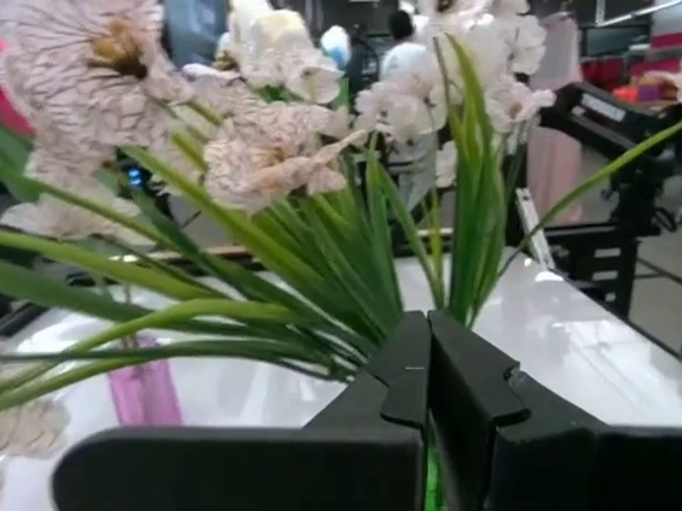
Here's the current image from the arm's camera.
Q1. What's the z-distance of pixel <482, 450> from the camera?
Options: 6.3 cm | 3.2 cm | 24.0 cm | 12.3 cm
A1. 6.3 cm

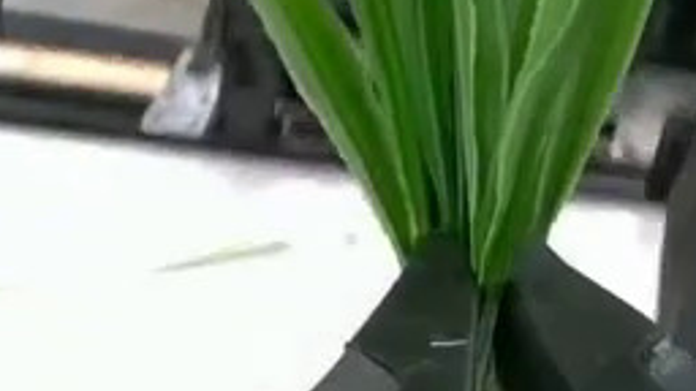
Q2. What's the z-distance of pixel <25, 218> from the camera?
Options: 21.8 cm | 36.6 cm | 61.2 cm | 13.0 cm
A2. 61.2 cm

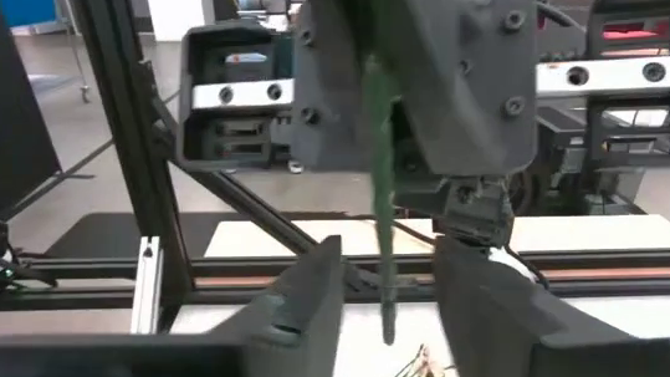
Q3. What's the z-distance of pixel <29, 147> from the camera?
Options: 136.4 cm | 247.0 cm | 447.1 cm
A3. 247.0 cm

